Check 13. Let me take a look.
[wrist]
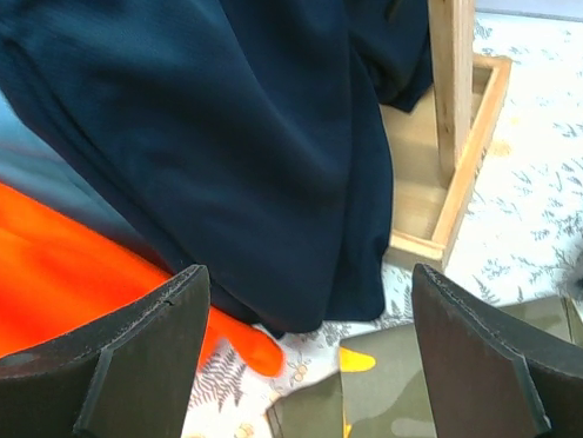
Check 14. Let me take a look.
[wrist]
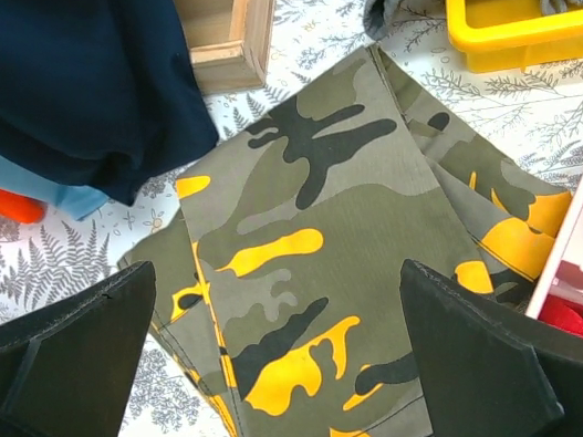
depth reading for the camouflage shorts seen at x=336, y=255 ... 12in.
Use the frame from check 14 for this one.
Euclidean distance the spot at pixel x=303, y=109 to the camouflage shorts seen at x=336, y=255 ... 5in.
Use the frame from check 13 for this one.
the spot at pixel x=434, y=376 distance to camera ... 5in.
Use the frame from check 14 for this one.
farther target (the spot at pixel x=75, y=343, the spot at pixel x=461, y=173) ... The spot at pixel x=461, y=173.
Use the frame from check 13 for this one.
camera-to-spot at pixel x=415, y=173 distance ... 20in.
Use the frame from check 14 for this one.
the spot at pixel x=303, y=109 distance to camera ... 14in.
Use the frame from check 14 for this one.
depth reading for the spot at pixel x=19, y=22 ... 10in.
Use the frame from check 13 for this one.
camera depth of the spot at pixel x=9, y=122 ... 8in.
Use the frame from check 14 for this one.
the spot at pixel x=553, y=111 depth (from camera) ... 12in.
